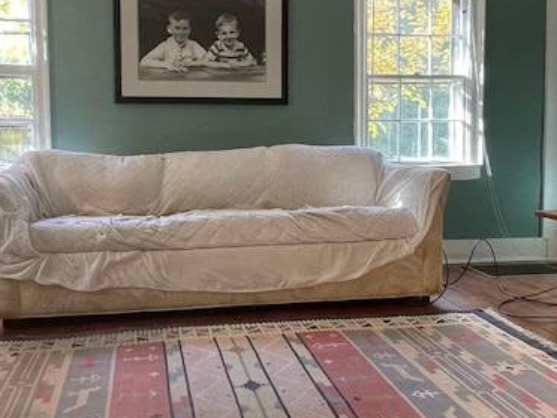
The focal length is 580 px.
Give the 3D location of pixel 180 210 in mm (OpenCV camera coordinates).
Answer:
(-543, 6, 3197)

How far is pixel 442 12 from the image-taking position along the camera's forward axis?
12.7ft

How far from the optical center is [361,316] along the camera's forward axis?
2.73 m

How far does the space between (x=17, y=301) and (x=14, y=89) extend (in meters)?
1.47

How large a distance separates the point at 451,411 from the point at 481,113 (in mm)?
2543

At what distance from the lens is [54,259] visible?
2.50m

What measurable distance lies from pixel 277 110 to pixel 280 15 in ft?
1.90

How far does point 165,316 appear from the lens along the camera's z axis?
2.74 m

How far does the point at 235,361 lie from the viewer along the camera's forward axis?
217cm

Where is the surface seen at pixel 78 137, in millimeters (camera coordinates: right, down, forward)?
(-1196, -431, 3412)

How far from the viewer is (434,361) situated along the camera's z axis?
7.22 ft

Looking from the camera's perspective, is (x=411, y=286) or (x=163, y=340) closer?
(x=163, y=340)

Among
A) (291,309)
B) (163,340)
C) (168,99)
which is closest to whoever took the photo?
(163,340)

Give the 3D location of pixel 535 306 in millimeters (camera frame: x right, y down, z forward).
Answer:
(1255, 473, 2978)

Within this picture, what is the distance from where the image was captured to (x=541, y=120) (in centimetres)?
398

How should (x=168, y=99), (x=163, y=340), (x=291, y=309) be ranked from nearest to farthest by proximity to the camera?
1. (x=163, y=340)
2. (x=291, y=309)
3. (x=168, y=99)

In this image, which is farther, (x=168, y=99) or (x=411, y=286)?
(x=168, y=99)

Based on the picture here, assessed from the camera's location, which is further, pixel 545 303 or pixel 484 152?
pixel 484 152

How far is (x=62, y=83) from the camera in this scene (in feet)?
11.0

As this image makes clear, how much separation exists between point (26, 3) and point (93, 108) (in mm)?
726

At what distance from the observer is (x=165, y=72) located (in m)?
3.46

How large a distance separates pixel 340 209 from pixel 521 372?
1.06m

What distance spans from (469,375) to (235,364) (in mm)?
814
